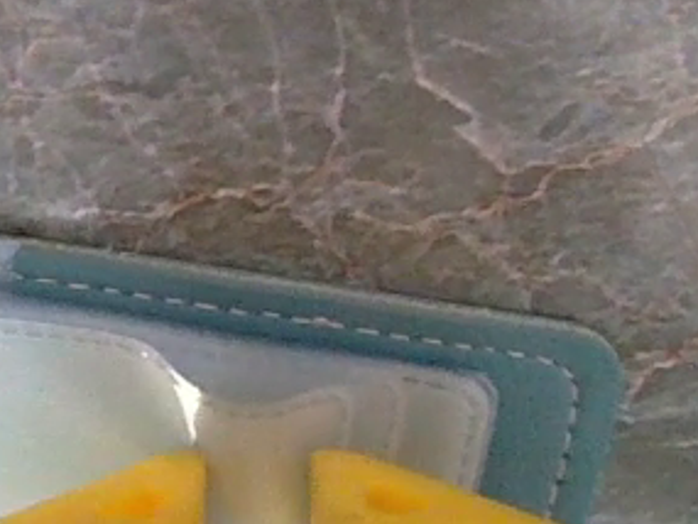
distance from camera to the surface at (339,486)?
[A] 39 mm
[B] 18 mm
[C] 186 mm
[D] 85 mm
[D]

camera to the surface at (341,228) distance pls
[A] 90 mm
[B] 147 mm
[A]

Guess how far the surface at (630,282) is from the lens.
[A] 276 mm
[B] 92 mm
[C] 159 mm
[B]

Tell me the distance from the viewpoint to the surface at (23,263).
[A] 91 mm
[B] 62 mm
[A]

